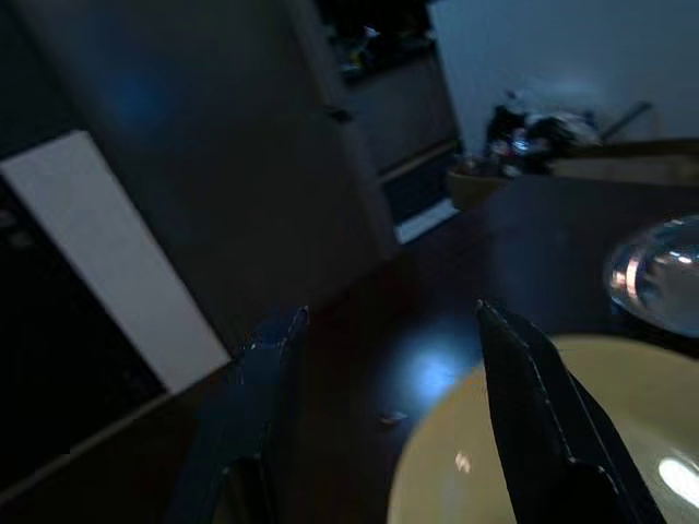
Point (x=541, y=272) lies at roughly 48.3 cm from the camera.
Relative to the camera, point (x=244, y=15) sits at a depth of 86.6 cm.
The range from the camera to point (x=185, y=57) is 85.7 cm.
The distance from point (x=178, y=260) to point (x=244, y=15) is 50.6 cm.
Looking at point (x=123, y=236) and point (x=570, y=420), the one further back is point (x=123, y=236).
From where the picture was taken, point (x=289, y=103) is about 93.2 cm away.
